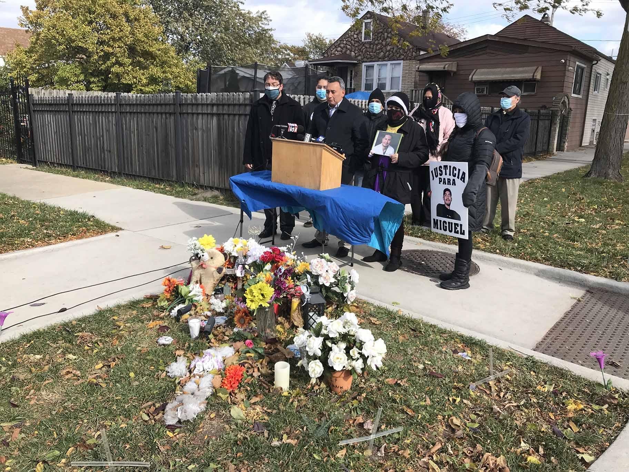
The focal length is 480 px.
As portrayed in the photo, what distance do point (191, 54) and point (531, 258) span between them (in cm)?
3250

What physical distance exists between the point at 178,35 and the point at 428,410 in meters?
34.4

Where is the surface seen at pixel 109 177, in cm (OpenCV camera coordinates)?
(-485, -139, 1142)

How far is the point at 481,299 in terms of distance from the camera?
4.66 metres

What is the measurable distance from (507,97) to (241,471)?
593 cm

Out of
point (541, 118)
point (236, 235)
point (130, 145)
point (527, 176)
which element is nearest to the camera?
point (236, 235)

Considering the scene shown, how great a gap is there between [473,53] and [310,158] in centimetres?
2115

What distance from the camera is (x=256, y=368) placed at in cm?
324

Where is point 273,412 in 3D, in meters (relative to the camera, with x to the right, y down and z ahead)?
(-0.24, 1.04, 2.84)

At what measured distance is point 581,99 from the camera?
75.4 ft

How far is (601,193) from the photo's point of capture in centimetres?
989

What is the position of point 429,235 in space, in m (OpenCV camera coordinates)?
(1.60, -0.01, 6.71)

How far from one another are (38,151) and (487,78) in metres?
18.1

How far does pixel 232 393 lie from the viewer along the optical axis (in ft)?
9.80

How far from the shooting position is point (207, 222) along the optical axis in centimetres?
723

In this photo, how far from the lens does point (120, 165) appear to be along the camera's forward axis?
11.2 meters

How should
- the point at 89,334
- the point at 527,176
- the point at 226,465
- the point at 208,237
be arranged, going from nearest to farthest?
the point at 226,465, the point at 89,334, the point at 208,237, the point at 527,176

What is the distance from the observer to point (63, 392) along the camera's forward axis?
2977mm

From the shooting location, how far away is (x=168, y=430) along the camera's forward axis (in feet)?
8.78

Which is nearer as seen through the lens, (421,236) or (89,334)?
(89,334)

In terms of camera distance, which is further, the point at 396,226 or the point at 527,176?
the point at 527,176

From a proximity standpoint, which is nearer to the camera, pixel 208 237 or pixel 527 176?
pixel 208 237

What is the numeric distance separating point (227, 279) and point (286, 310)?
691 millimetres
